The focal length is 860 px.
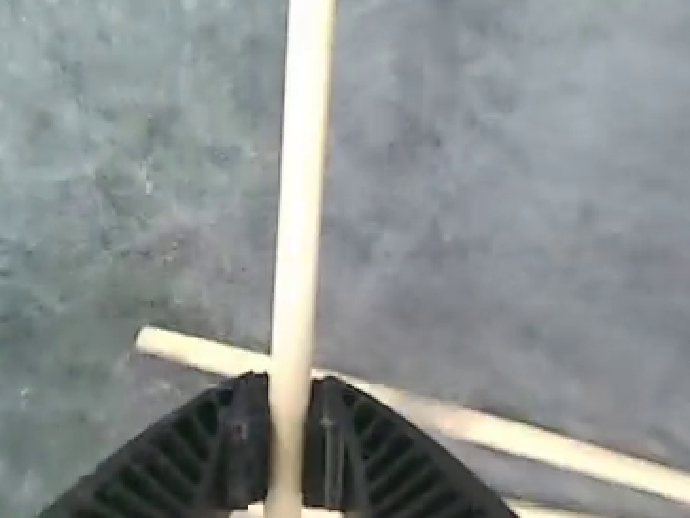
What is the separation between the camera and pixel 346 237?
0.545 ft

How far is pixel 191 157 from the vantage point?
6.40 inches

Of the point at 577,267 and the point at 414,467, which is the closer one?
the point at 414,467

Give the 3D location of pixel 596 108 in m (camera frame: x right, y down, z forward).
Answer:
(0.046, -0.028, 0.160)

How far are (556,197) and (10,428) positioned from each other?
118 mm

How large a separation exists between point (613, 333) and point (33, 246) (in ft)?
0.379

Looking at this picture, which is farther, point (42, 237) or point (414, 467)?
point (42, 237)

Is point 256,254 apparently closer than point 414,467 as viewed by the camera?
No

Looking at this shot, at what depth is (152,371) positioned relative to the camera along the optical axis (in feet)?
0.564

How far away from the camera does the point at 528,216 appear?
0.165m

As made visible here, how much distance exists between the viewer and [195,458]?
0.362ft

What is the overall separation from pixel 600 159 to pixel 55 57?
0.339 feet

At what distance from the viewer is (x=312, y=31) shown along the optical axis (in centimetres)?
11.8

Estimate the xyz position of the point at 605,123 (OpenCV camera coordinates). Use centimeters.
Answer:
(4.8, -2.5, 16.1)

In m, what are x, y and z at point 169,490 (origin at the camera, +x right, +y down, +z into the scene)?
(-0.021, 0.028, 0.105)

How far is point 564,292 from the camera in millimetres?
169

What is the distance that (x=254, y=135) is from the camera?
0.530 ft

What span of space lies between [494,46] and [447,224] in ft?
0.112

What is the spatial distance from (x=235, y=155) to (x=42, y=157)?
0.037m

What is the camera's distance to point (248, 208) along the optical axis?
165mm

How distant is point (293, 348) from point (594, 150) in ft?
0.238
